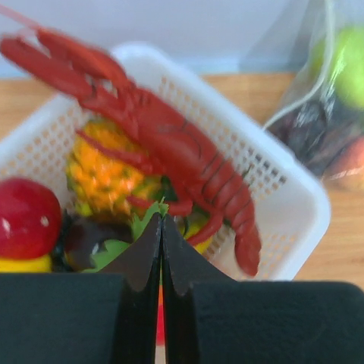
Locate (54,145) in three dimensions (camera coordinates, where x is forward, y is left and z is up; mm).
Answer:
(291, 129, 37)

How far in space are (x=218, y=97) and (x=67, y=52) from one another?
0.141m

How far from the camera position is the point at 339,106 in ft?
1.054

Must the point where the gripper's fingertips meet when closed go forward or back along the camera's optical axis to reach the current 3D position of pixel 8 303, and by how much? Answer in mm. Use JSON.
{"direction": "back", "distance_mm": 119}

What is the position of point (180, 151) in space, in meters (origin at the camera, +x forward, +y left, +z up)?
(0.236, 0.001, 0.024)

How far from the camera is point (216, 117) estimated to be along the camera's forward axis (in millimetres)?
293

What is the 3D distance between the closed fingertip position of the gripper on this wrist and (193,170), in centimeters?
10.0

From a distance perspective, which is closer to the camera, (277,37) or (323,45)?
(323,45)

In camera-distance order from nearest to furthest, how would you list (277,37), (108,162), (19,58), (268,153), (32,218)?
1. (19,58)
2. (32,218)
3. (108,162)
4. (268,153)
5. (277,37)

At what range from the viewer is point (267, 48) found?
0.411m

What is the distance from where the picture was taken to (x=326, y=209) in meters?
0.268

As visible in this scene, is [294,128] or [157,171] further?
[294,128]

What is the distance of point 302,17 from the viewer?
362 mm

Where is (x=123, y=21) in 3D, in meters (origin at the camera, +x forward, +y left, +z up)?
(0.336, 0.067, 0.185)

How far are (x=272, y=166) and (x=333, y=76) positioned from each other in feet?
0.386

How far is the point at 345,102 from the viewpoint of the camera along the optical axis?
12.73 inches

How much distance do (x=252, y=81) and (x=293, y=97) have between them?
0.090 meters

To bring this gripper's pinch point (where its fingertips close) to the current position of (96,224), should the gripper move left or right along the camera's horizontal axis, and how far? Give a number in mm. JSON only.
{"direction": "left", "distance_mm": 62}

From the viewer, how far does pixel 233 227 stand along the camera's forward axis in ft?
0.879

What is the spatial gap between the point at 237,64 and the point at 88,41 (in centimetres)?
20.9

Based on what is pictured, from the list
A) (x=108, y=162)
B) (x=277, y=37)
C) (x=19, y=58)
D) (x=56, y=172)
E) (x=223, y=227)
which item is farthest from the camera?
(x=277, y=37)

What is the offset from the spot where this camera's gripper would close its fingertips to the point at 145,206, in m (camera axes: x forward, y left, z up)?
(0.119, 0.023, -0.001)

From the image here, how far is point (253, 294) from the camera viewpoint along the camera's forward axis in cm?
3.2

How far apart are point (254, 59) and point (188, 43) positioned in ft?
0.341

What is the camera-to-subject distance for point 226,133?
29.7 centimetres

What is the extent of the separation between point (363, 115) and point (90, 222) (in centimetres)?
32.1

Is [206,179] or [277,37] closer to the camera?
[206,179]
